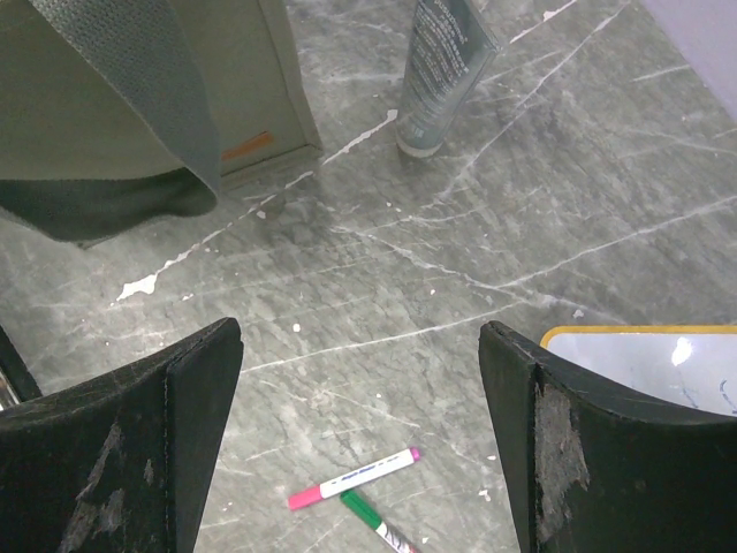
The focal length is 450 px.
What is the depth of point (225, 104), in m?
0.31
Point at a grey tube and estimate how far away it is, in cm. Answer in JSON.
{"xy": [451, 45], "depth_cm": 28.1}
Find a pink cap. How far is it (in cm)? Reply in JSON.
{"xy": [311, 495], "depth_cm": 39.6}
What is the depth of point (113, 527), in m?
0.08
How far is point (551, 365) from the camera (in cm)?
10.2
